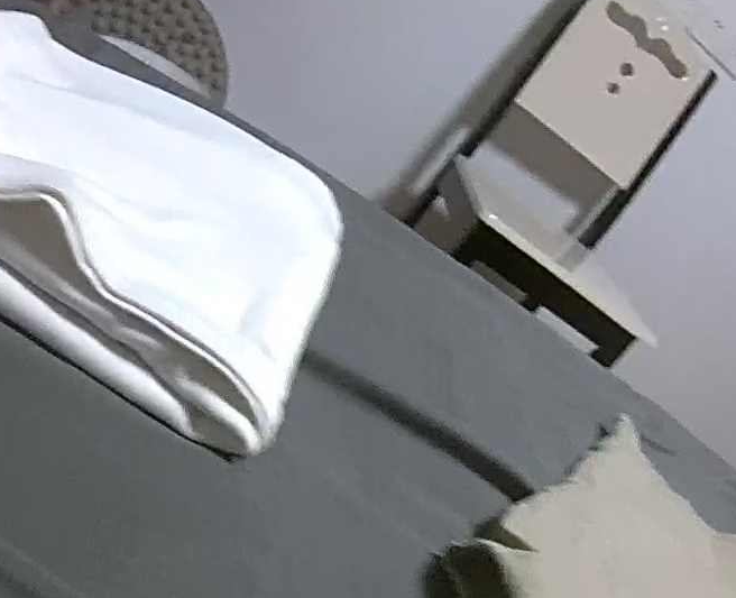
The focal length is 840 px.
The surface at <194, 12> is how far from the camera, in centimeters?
159.0 centimeters
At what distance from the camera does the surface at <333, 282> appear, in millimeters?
487 millimeters
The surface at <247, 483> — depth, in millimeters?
296 millimeters
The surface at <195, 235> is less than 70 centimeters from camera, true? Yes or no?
yes
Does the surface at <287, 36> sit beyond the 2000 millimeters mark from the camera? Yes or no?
no
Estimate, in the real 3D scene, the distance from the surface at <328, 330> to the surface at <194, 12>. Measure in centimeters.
134.1 centimeters
